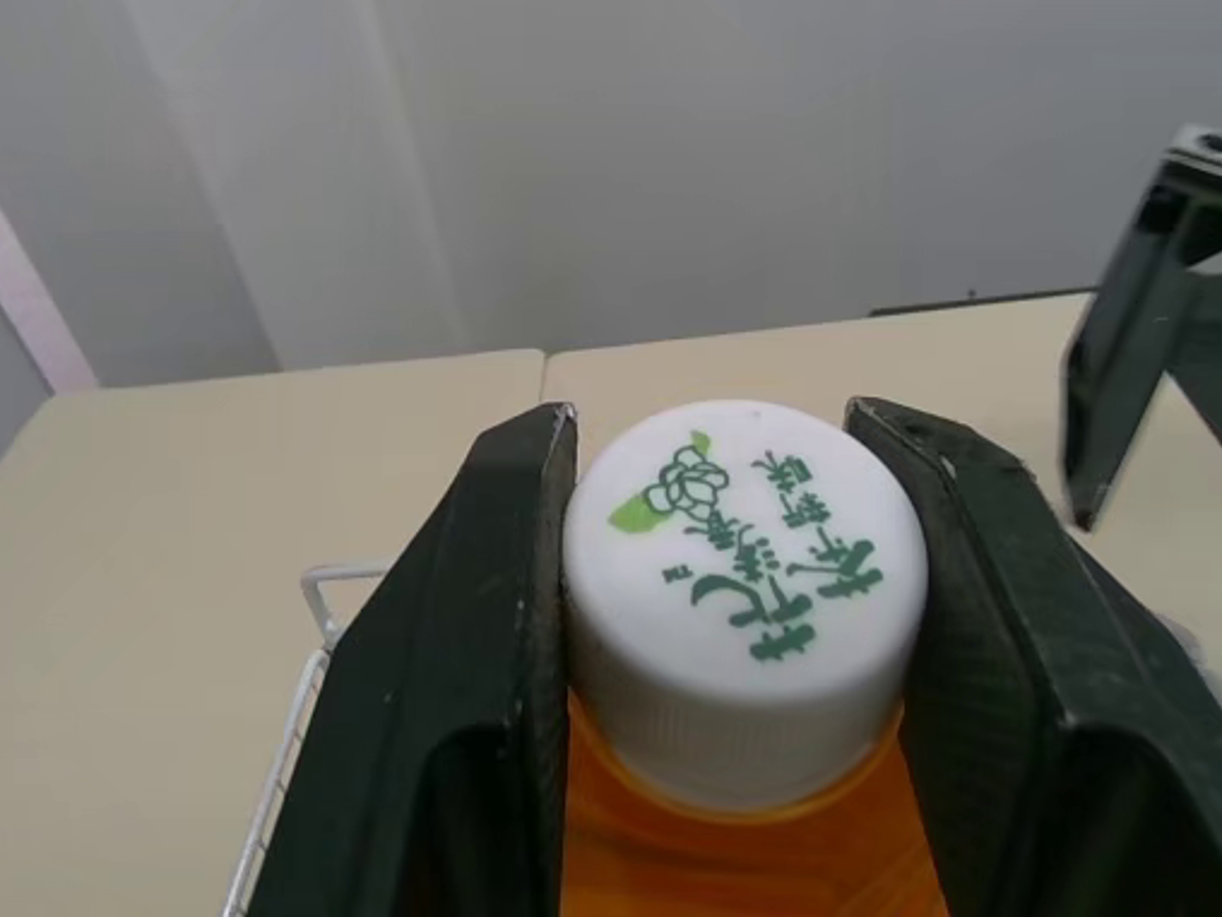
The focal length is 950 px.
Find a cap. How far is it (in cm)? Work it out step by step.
Position in the image: (744, 549)
Opposite edges: (744, 403), (744, 809)
Size in the image = 809 - 403 = 406 px
Physical size: about 3.5 cm
Distance from the camera = focal length * physical size / size in the image = 950 * 3.5 / 406 = 8.2 cm
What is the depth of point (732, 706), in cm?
6.9
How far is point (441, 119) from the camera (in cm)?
93.9
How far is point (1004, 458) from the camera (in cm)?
7.8
